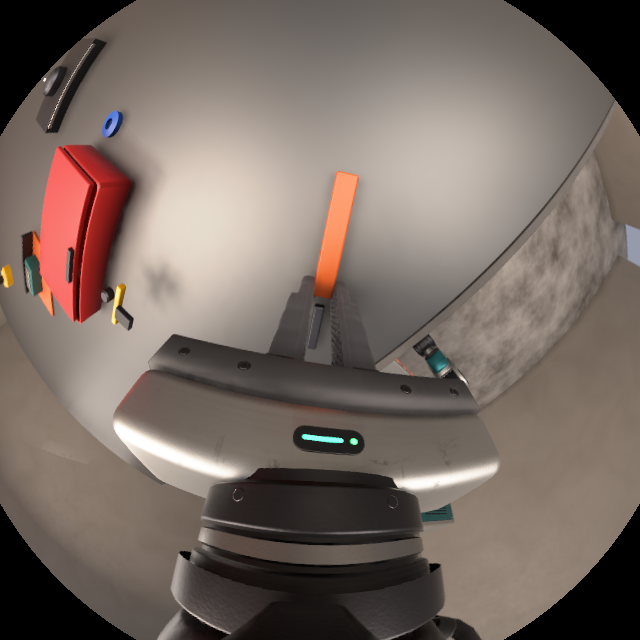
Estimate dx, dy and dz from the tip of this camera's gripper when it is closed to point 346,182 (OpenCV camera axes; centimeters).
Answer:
(1.8, -7.9, -5.8)

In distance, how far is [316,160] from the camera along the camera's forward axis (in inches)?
5.91

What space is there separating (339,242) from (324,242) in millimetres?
12

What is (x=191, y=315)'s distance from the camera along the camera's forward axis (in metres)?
0.229

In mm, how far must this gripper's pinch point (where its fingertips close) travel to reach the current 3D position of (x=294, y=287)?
27

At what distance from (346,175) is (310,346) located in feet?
0.535

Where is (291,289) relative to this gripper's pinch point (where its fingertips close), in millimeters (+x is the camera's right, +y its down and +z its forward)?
(-30, -1, 2)

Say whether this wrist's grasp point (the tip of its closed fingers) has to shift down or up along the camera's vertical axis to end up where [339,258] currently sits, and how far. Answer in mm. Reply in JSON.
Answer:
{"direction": "up", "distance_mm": 23}

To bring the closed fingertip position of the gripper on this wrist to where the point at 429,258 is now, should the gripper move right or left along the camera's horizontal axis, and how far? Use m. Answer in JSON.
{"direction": "right", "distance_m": 0.099}

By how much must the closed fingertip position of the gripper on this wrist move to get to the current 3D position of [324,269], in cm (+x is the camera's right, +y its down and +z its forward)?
(0.1, -1.5, -2.2)

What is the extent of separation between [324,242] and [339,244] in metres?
0.012

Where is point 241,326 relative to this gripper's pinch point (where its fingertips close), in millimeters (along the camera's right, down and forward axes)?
(-88, 35, 25)

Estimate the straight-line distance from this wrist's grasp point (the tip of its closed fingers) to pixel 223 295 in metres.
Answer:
0.103

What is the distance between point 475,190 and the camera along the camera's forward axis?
0.147 meters

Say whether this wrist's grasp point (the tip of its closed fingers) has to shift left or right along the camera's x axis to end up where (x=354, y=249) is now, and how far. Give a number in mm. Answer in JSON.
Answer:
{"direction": "right", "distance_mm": 27}

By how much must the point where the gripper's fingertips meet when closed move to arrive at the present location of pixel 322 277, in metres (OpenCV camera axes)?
(-0.001, -0.009, -0.018)

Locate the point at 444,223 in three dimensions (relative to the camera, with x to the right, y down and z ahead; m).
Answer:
(0.113, -0.088, 0.167)

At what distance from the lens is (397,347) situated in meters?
0.234

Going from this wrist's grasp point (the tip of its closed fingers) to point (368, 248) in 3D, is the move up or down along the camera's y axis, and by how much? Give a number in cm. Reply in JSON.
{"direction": "up", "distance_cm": 3.5}

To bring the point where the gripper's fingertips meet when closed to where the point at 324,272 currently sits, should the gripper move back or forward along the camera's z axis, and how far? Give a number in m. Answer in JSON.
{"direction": "back", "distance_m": 0.020}
